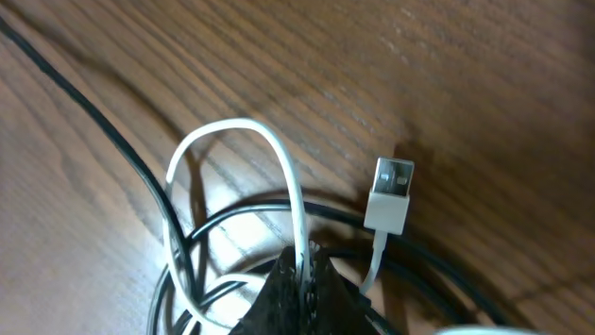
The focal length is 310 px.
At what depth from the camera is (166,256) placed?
5.75 inches

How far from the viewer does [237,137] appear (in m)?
0.13

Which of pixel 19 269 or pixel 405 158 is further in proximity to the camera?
pixel 19 269

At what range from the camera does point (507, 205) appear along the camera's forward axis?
0.11 metres

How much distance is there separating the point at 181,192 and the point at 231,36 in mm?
73

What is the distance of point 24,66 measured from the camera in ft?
0.51

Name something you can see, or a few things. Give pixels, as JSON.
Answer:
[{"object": "white cable", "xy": [230, 125]}]

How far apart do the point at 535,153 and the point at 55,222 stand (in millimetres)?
221

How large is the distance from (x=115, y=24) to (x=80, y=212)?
0.10 meters

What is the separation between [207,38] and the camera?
130mm

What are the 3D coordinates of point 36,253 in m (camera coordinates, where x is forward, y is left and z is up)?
(0.166, 0.144, -0.048)

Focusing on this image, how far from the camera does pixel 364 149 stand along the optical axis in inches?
4.69

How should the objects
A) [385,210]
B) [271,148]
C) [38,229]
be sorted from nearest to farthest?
[385,210] → [271,148] → [38,229]

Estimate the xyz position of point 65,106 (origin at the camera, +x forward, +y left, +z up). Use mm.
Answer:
(151, 117, 31)

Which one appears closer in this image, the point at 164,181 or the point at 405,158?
the point at 405,158

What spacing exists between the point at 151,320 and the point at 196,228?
0.177 feet

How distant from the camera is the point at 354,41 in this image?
11.6cm

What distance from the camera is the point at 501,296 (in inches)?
4.44
